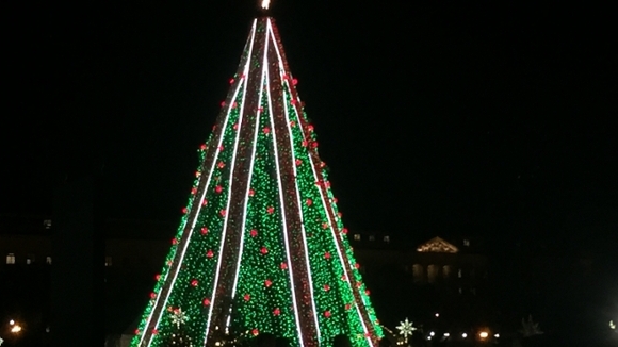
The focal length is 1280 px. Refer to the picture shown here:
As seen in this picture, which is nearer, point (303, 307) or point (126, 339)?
point (303, 307)

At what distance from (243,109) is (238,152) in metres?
0.80

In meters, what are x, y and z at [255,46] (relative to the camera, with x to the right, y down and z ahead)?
(-0.98, -2.32, 23.42)

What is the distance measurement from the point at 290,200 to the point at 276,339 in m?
9.40

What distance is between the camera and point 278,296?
2292cm

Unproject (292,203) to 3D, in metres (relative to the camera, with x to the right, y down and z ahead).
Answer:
(-0.30, 0.55, 23.27)

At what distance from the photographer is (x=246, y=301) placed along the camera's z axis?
22.8 meters

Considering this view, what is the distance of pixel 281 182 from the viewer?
23279 mm

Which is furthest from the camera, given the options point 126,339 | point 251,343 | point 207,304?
point 126,339

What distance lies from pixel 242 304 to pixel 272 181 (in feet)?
7.69

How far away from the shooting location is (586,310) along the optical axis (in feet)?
11.0

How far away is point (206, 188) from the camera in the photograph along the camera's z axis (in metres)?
23.8

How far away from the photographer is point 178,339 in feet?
70.3

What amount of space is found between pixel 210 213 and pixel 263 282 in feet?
5.60

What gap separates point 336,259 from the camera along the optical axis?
926 inches

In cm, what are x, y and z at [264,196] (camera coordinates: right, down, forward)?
(-81, 42, 2333)

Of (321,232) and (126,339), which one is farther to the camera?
(126,339)

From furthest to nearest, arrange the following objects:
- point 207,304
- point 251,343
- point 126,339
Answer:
point 126,339
point 207,304
point 251,343

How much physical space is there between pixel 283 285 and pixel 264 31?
4672mm

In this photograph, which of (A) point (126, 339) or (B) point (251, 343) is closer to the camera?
(B) point (251, 343)

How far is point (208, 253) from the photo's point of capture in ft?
76.5

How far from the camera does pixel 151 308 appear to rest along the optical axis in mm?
23793

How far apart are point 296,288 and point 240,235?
1396mm
